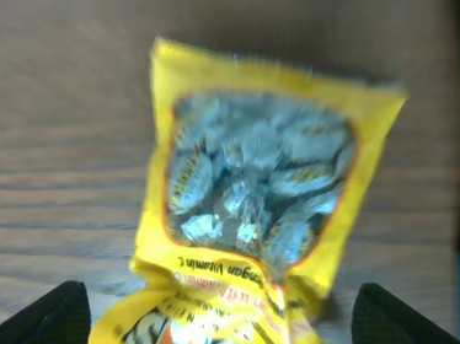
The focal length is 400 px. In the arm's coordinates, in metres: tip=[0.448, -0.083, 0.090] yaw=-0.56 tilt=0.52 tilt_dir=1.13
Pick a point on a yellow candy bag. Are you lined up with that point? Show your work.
Yellow candy bag: pixel (272, 129)
Spot straight below the gripper: (225, 259)
Error right in the image ≈ 0.018 m
Error up in the image ≈ 0.050 m
Image right, in the arm's axes = (cos(yaw), sin(yaw)) = (cos(-0.56), sin(-0.56)) = (0.847, -0.531)
Image up, in the arm's axes = (-sin(yaw), cos(yaw)) = (0.531, 0.847)
Move = error right × image right + error up × image up = 0.018 × (0.847, -0.531) + 0.050 × (0.531, 0.847) = (0.042, 0.033) m
Goal = tip + move = (0.448, -0.083) + (0.042, 0.033) = (0.490, -0.050) m
Distance to move = √(0.042² + 0.033²) = 0.053 m
Lined up (within 0.02 m)? 0.053 ≥ 0.02, so no
